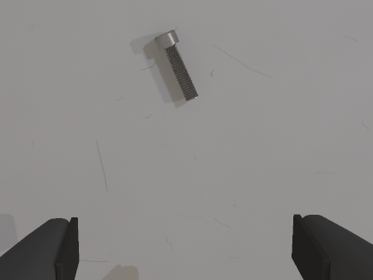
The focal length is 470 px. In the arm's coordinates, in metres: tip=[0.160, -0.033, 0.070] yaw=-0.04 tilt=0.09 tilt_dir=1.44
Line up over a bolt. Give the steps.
Bolt: at (176, 62)
Going straight down, the gripper lands at: (172, 169)
Offset right in the picture ≈ 0.002 m
Offset up in the picture ≈ 0.047 m
Picture right, in the arm's axes = (cos(yaw), sin(yaw)) = (cos(-0.04), sin(-0.04)) = (0.999, -0.040)
Picture up, in the arm's axes = (-sin(yaw), cos(yaw)) = (0.040, 0.999)
Move = offset right × picture right + offset up × picture up = 0.002 × (0.999, -0.040) + 0.047 × (0.040, 0.999) = (0.004, 0.047) m
Goal = tip + move = (0.160, -0.033) + (0.004, 0.047) = (0.164, 0.014) m
Length of the move = √(0.004² + 0.047²) = 0.047 m
Lined up to begin with (within 0.02 m)? 0.047 ≥ 0.02, so no
